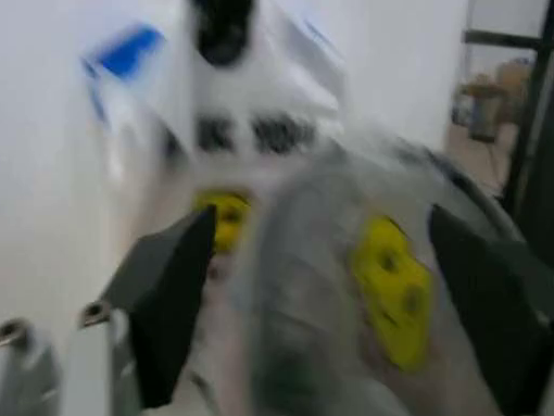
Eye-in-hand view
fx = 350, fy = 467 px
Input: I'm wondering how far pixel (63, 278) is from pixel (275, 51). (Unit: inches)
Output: 12.1
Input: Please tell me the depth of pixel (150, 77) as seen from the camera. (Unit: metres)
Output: 0.321
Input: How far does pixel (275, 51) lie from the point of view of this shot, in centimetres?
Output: 42.4
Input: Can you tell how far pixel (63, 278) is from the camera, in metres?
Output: 0.394
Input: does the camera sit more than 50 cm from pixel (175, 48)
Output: no
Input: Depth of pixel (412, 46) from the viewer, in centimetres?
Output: 59.8
